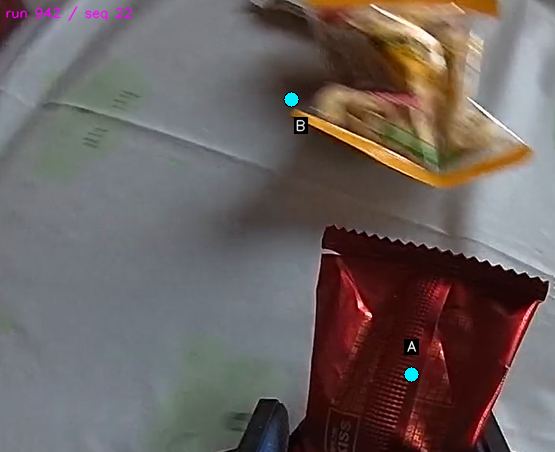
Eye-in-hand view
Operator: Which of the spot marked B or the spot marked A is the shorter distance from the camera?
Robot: spot marked A
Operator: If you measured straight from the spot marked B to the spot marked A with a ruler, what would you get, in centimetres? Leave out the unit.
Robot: 13.1
